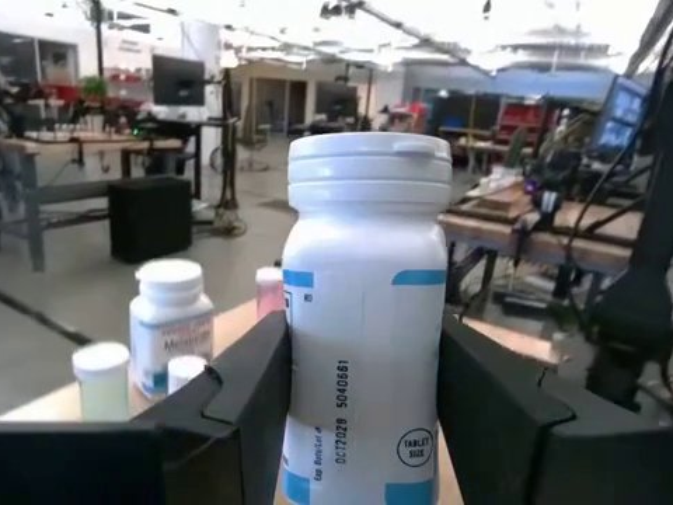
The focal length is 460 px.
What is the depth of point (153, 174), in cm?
382.4
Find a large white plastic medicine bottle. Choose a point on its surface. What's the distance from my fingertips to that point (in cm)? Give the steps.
Where the fingertips would meet: pixel (367, 336), depth ~ 11.0 cm
Large white plastic medicine bottle: pixel (365, 257), depth ~ 8.7 cm
Forward = object depth - fingertip depth = 8.7 - 11.0 = -2.3 cm
Right of the fingertips ~ -0.2 cm
Down from the fingertips ~ -1.9 cm
Distance = sqrt(forward**2 + right**2 + down**2) = sqrt((-2.3)**2 + (-0.2)**2 + (-1.9)**2) = 3.0 cm
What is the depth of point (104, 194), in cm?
331.1
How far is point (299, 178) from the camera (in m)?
0.096
